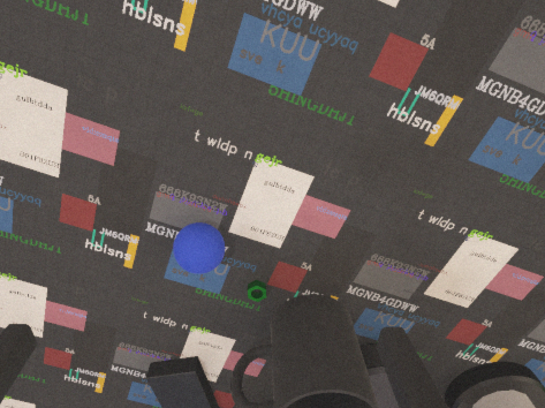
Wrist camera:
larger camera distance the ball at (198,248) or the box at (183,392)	The box
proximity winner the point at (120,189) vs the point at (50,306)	The point at (120,189)
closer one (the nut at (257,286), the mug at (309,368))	The mug
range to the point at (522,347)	366 millimeters
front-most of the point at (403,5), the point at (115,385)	The point at (403,5)
